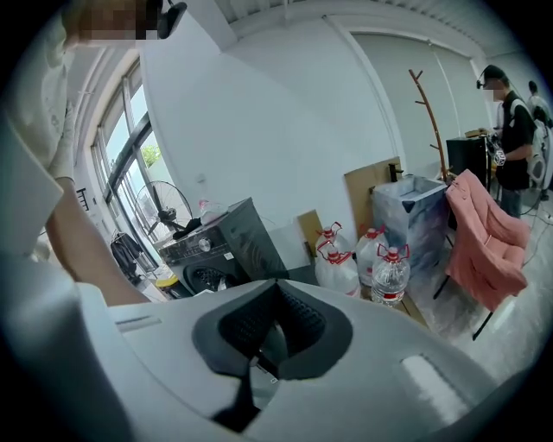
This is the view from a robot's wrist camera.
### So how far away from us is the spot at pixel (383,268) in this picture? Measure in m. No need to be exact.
about 0.63 metres

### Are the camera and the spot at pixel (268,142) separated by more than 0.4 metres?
yes

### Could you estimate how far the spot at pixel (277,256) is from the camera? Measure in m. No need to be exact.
about 1.09 metres

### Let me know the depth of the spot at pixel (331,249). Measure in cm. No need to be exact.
about 70 centimetres

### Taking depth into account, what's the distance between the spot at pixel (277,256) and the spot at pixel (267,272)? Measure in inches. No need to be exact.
about 12 inches

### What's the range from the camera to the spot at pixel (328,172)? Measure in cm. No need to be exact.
about 104 centimetres

